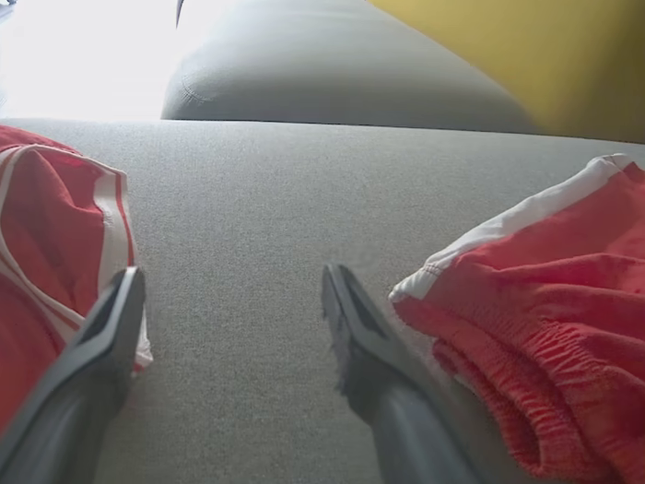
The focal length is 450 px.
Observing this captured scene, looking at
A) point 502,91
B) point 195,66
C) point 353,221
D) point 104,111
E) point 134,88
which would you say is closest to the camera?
point 353,221

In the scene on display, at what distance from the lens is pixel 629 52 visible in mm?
657

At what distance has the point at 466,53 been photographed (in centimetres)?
94.0

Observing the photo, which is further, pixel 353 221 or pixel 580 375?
pixel 353 221

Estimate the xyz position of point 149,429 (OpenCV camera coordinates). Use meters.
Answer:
(-0.071, 0.078, 0.182)

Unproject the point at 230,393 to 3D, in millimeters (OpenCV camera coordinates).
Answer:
(-41, 67, 202)

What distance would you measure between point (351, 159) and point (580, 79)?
498 mm

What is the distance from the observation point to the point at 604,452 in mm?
192

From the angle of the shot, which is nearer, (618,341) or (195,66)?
(618,341)

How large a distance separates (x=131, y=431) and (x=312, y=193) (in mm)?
206

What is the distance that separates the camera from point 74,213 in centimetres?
21.1

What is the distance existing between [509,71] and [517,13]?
0.324ft

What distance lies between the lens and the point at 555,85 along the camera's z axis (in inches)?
29.34

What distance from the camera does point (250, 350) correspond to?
0.220 meters

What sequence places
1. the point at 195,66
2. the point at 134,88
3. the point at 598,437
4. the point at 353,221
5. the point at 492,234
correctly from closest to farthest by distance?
the point at 598,437 < the point at 492,234 < the point at 353,221 < the point at 195,66 < the point at 134,88

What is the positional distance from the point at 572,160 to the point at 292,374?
1.217 ft

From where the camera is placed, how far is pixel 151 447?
178 millimetres

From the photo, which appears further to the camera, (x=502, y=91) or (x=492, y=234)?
(x=502, y=91)

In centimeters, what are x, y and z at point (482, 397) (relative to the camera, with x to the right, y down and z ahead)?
(6.7, 6.7, 21.6)

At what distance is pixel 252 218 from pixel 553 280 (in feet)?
0.550

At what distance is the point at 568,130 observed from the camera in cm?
73.9

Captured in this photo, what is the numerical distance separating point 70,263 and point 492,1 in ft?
3.029

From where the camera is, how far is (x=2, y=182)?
20.4cm
